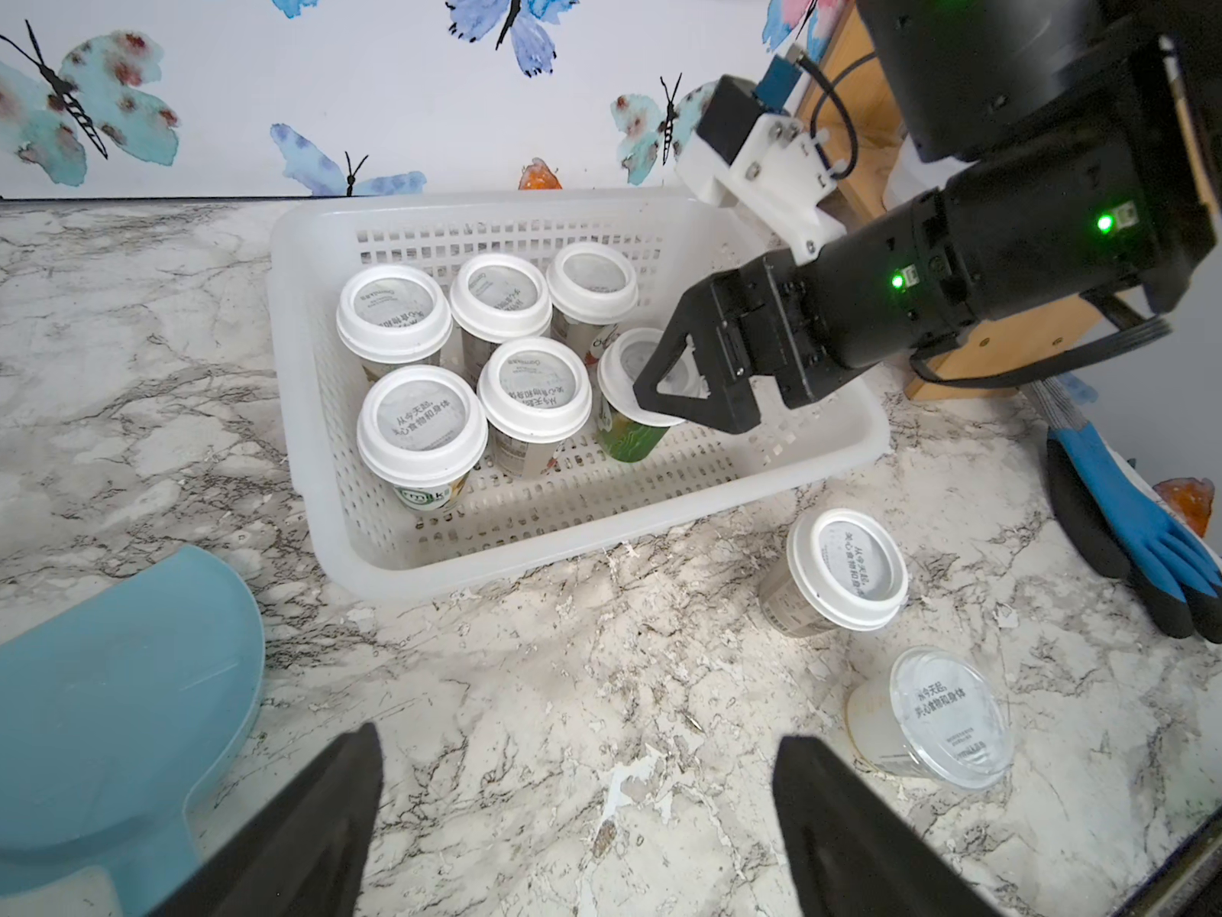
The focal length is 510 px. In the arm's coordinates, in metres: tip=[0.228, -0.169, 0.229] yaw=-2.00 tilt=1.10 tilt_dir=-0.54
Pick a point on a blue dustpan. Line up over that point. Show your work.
Blue dustpan: pixel (57, 750)
Where the gripper would land: (490, 825)
Gap right in the image ≈ -0.212 m
Gap up in the image ≈ 0.028 m
Image right, in the arm's axes = (cos(yaw), sin(yaw)) = (cos(-2.00), sin(-2.00)) = (-0.416, -0.909)
Image up, in the arm's axes = (-sin(yaw), cos(yaw)) = (0.909, -0.416)
Move = gap right · image right + gap up · image up = -0.212 · (-0.416, -0.909) + 0.028 · (0.909, -0.416) = (0.114, 0.181) m
New position = tip + move = (0.228, -0.169) + (0.114, 0.181) = (0.342, 0.012) m
Length of the move = √(0.114² + 0.181²) = 0.214 m
Lined up to begin with (within 0.02 m)? 0.214 ≥ 0.02, so no
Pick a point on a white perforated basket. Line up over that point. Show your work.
White perforated basket: pixel (571, 504)
Where the gripper would land: (490, 825)
Gap right in the image ≈ 0.042 m
Gap up in the image ≈ 0.185 m
Image right, in the arm's axes = (cos(yaw), sin(yaw)) = (cos(-2.00), sin(-2.00)) = (-0.416, -0.909)
Image up, in the arm's axes = (-sin(yaw), cos(yaw)) = (0.909, -0.416)
Move = gap right · image right + gap up · image up = 0.042 · (-0.416, -0.909) + 0.185 · (0.909, -0.416) = (0.151, -0.115) m
New position = tip + move = (0.228, -0.169) + (0.151, -0.115) = (0.379, -0.284) m
Length of the move = √(0.151² + (-0.115)²) = 0.190 m
Lined up to begin with (within 0.02 m)? 0.190 ≥ 0.02, so no
